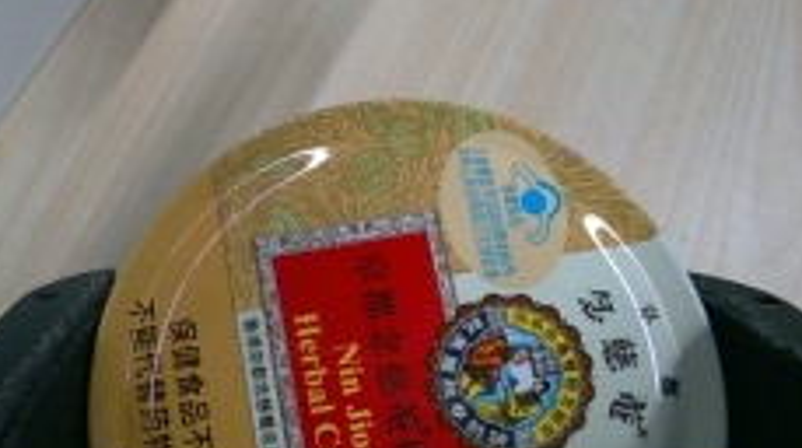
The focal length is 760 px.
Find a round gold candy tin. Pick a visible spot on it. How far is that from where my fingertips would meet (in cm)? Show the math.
Where the fingertips would meet: pixel (390, 320), depth ≈ 11.4 cm
Round gold candy tin: pixel (411, 435), depth ≈ 7.8 cm
Ahead = object depth − fingertip depth = 7.8 − 11.4 = -3.6 cm
Right of the fingertips ≈ -0.1 cm
Down from the fingertips ≈ 0.9 cm
Distance = √(ahead² + right² + down²) = √((-3.6)² + (-0.1)² + 0.9²) = 3.7 cm
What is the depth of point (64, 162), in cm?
17.1
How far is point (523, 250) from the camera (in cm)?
8.1
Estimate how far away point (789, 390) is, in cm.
7.5
